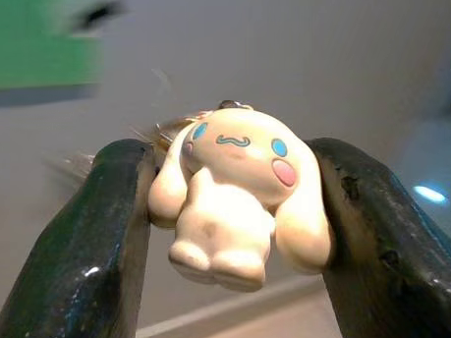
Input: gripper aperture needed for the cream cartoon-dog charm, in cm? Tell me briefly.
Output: Around 4 cm, I'd say.
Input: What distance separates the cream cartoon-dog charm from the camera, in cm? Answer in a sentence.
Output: The cream cartoon-dog charm sits about 8 cm away.
